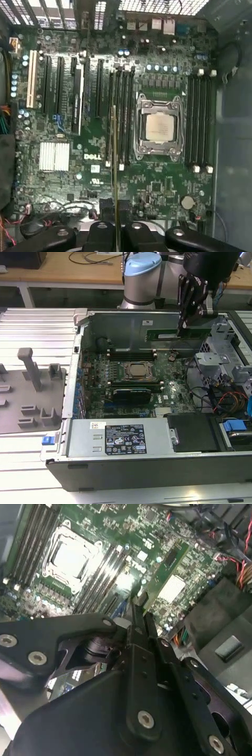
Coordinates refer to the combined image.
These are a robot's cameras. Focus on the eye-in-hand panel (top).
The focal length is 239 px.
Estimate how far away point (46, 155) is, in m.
0.354
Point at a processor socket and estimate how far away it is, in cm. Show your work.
Pixel: (158, 127)
Opposite edges: (158, 154), (160, 101)
Size in pixels = √((160 − 158)² + (154 − 101)²) = 53 px
Real size ≈ 8.2 cm
Distance from the camera = focal length × real size ÷ size in pixels = 239 × 8.2 ÷ 53 = 37.0 cm
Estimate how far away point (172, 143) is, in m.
0.366
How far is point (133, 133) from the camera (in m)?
0.368
